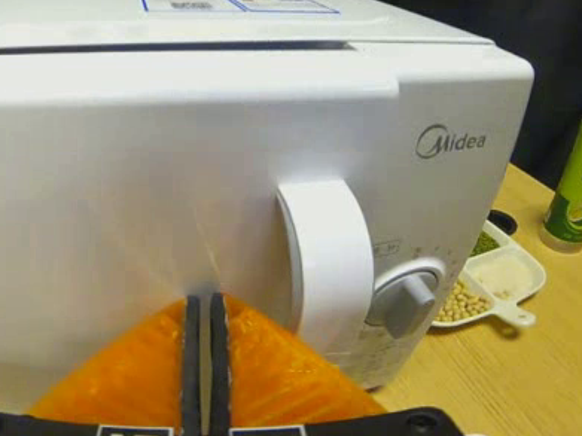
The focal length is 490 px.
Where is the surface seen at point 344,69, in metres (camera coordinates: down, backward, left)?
(-0.045, -0.123, -0.015)

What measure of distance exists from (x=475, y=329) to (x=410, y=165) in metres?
0.258

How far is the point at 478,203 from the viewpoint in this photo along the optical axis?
179 millimetres

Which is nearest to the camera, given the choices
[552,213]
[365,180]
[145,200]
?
[145,200]

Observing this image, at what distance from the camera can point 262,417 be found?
0.093m

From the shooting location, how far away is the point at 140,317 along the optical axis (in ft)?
0.500

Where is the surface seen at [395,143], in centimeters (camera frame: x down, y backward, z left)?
(-2.4, -14.1, -3.2)

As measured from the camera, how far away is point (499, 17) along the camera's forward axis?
2.027 ft

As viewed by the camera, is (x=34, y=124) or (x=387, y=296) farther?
(x=387, y=296)

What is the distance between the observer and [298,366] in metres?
0.113

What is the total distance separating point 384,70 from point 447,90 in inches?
0.94

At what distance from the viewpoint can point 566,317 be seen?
35.8 centimetres

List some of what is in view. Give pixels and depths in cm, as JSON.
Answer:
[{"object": "door handle", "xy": [328, 264], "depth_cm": 12.9}, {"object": "round knob", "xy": [408, 296], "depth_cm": 18.7}, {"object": "divided food tray", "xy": [496, 279], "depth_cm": 38.7}, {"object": "microwave oven", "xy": [42, 195], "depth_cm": 11.1}]

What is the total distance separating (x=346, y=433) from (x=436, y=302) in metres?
0.150

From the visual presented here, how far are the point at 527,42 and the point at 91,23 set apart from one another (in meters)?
0.725

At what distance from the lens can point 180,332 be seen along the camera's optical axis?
13.1 centimetres

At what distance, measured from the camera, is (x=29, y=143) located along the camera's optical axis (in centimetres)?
10.1

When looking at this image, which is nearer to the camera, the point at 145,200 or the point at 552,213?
the point at 145,200
